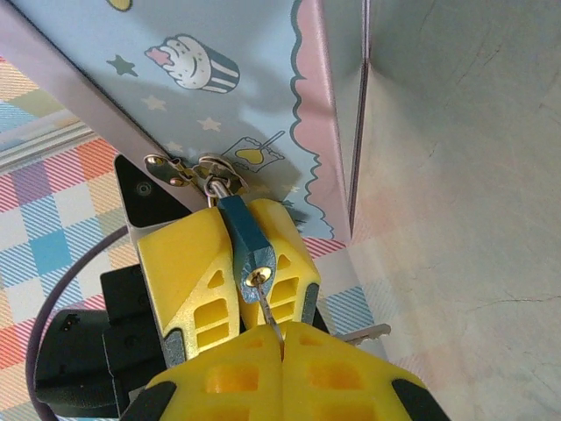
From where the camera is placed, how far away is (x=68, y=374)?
199mm

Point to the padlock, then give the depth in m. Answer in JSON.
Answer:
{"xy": [248, 247], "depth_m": 0.093}

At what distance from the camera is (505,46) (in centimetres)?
10.9

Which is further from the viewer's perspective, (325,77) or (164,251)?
(164,251)

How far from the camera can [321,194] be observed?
0.128 metres

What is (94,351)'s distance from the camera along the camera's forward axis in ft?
0.674

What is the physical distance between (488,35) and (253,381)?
0.421 ft

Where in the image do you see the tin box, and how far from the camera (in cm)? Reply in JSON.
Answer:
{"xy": [219, 96], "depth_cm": 8.6}

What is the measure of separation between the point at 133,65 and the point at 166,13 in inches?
0.72

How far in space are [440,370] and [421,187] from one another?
202 mm

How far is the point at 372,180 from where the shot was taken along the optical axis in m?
0.316

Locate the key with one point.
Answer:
[268,312]

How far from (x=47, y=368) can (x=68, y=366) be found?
0.011m

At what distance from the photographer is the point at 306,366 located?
0.228ft

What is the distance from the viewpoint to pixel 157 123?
3.87 inches

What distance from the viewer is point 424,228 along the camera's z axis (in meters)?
0.232

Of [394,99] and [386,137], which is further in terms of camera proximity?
[386,137]

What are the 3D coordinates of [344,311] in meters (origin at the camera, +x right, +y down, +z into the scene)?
(0.149, 0.218, 0.748)

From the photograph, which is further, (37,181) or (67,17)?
(37,181)

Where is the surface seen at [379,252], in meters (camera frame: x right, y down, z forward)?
(0.118, 0.047, 0.397)
